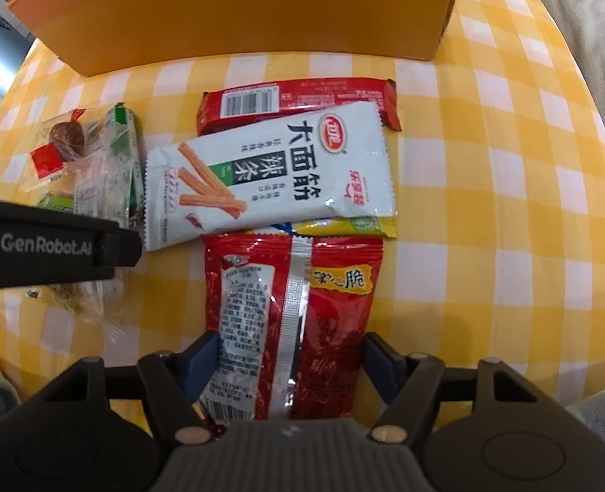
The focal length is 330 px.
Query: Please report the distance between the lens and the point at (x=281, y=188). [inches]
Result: Approximately 6.4 inches
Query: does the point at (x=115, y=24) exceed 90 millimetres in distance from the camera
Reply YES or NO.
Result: YES
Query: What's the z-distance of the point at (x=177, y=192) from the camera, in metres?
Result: Approximately 0.177 metres
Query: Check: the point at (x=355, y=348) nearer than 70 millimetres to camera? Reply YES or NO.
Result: NO
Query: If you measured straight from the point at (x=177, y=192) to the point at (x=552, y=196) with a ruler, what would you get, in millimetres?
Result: Approximately 229 millimetres
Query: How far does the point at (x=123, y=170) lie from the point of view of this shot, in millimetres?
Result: Approximately 170 millimetres
